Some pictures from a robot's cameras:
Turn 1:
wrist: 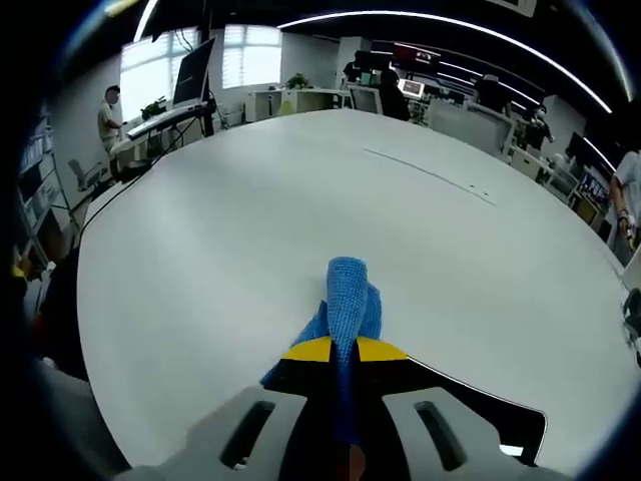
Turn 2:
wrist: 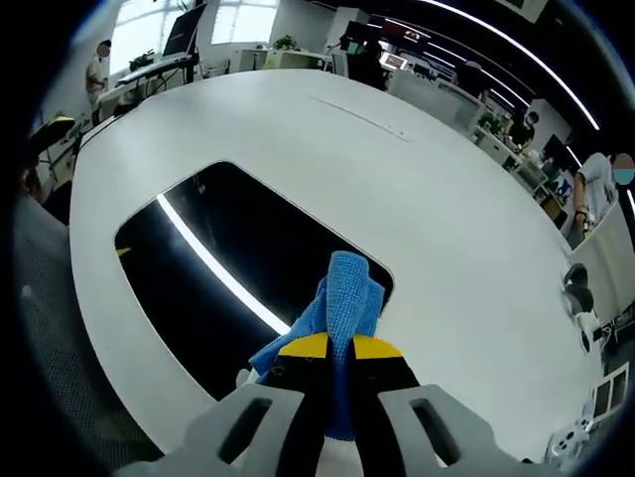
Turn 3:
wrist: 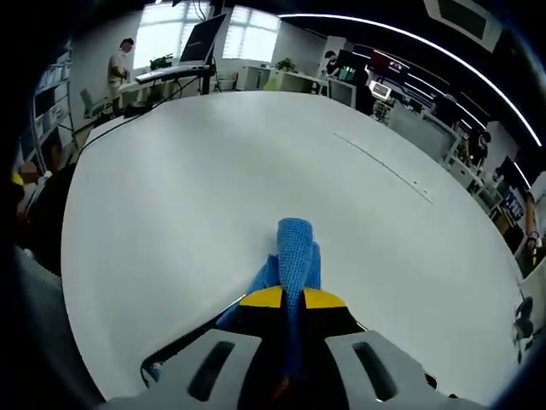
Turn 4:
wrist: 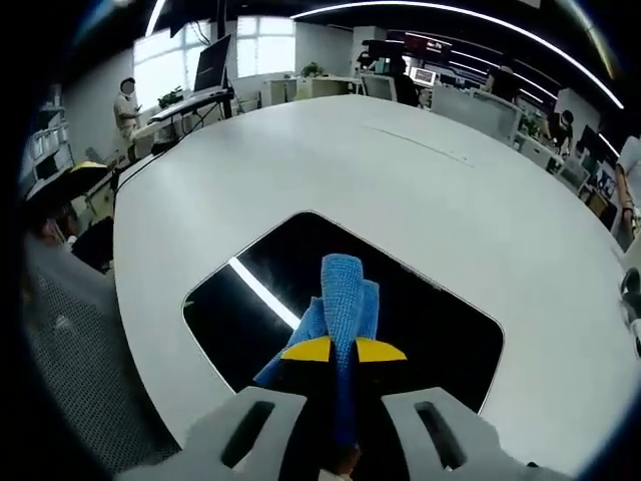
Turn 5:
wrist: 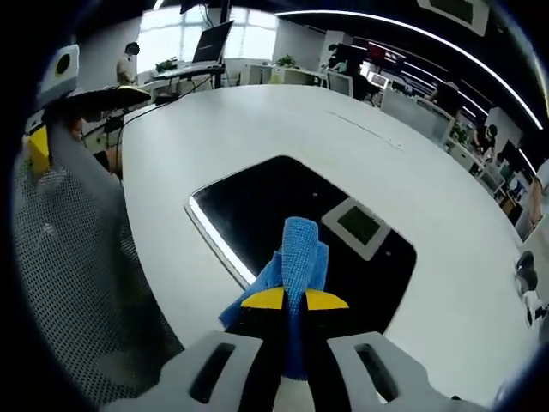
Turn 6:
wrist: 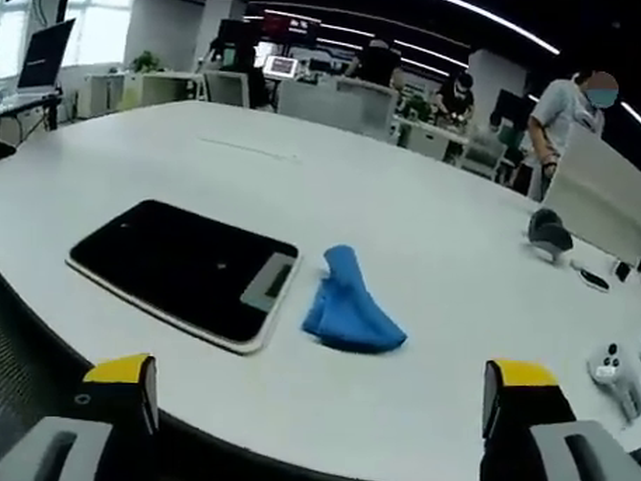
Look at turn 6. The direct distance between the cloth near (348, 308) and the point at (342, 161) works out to twenty-two inches.
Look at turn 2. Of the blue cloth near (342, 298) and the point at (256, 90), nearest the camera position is the blue cloth near (342, 298).
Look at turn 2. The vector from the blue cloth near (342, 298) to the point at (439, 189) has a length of eleven inches.
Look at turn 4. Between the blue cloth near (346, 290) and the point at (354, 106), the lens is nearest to the blue cloth near (346, 290).
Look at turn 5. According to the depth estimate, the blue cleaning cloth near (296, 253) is four inches from the camera.
